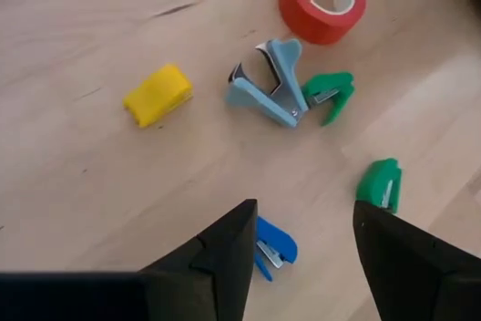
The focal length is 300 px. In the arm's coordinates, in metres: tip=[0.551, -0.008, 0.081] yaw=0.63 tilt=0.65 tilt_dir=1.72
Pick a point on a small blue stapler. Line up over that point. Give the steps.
Small blue stapler: at (275, 243)
Spot straight below the gripper: (252, 219)
Offset right in the picture ≈ 0.011 m
Offset up in the picture ≈ -0.014 m
Picture right, in the arm's axes = (cos(yaw), sin(yaw)) = (cos(0.63), sin(0.63)) = (0.808, 0.589)
Picture up, in the arm's axes = (-sin(yaw), cos(yaw)) = (-0.589, 0.808)
Move = offset right × picture right + offset up × picture up = 0.011 × (0.808, 0.589) + (-0.014) × (-0.589, 0.808) = (0.017, -0.005) m
New position = tip + move = (0.551, -0.008) + (0.017, -0.005) = (0.568, -0.013) m
Length of the move = √(0.017² + (-0.005)²) = 0.018 m
Lined up already (within 0.02 m)? 0.018 < 0.02, so yes
